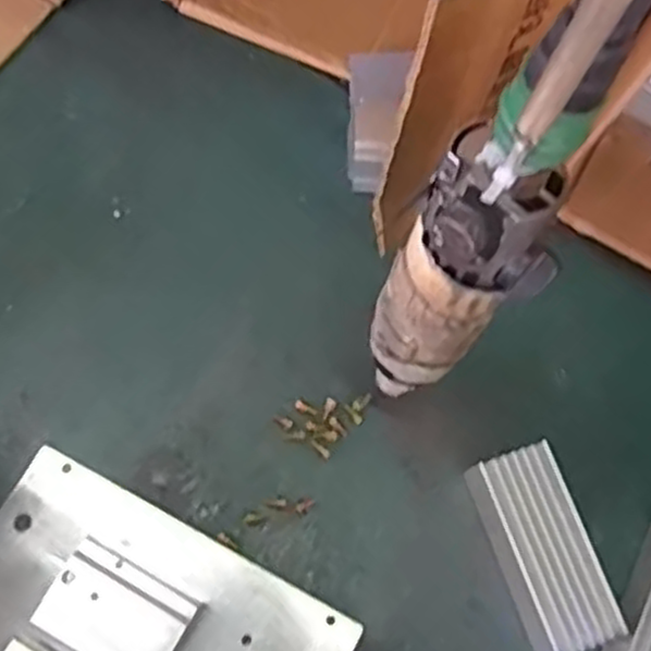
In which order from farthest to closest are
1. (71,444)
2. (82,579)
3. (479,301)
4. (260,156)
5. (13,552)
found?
(260,156)
(71,444)
(13,552)
(82,579)
(479,301)

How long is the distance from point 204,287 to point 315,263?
0.066 meters

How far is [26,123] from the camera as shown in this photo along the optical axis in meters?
0.476

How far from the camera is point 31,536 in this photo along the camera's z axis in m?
0.355

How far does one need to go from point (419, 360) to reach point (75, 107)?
0.286 meters

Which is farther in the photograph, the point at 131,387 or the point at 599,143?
the point at 599,143

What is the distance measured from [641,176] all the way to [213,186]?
0.264m

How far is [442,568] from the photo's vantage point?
41.2 cm

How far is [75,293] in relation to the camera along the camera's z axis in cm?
44.7

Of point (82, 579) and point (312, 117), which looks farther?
point (312, 117)

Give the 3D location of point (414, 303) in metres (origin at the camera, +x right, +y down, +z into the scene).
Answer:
(0.034, -0.008, 0.300)

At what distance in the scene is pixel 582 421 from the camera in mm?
451

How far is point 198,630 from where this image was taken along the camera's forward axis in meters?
0.350

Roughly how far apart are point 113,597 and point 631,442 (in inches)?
11.54

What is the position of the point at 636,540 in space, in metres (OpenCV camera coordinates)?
(0.169, 0.117, 0.427)

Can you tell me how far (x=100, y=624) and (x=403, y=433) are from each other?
18.7 centimetres

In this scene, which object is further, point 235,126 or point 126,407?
point 235,126

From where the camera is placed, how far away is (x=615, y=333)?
1.533 ft

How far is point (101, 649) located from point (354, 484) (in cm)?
15.7

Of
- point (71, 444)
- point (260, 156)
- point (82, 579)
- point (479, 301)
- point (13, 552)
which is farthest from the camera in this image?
point (260, 156)

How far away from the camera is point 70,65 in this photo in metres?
0.492

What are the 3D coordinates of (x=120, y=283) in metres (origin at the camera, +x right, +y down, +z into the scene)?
(-0.117, -0.024, 0.452)

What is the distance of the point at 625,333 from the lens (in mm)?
467
